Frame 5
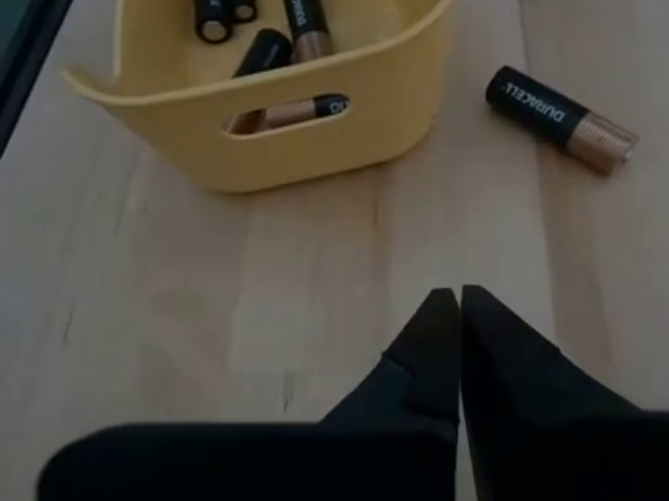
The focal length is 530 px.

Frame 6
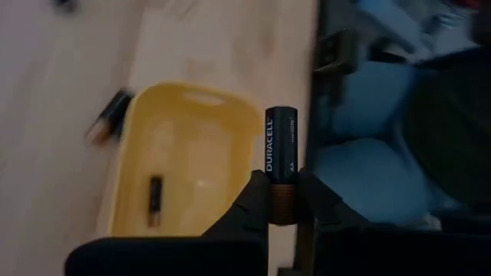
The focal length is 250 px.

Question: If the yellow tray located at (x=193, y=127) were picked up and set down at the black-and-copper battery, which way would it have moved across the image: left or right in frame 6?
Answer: Right

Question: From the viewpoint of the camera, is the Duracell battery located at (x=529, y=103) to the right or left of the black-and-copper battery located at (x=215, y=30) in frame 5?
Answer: Right

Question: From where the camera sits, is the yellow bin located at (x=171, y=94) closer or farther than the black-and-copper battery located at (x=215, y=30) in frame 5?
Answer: Closer

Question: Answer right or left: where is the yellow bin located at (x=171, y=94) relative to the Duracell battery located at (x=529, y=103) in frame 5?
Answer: Left

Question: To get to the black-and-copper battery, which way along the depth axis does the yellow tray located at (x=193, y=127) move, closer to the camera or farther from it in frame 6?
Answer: Closer

